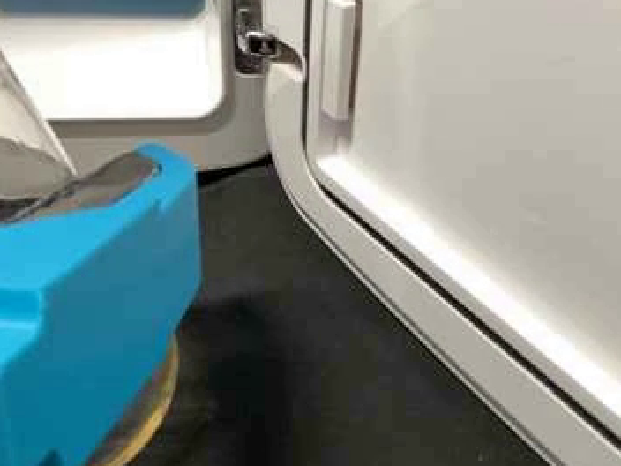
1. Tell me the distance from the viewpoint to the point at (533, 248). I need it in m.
0.194 m
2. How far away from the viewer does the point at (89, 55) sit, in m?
0.342 m
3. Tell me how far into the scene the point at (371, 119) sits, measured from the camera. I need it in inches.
9.7 in
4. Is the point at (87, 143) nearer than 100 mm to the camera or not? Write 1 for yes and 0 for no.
0
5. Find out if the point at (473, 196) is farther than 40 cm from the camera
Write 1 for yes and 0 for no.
0
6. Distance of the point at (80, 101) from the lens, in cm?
31.3 cm
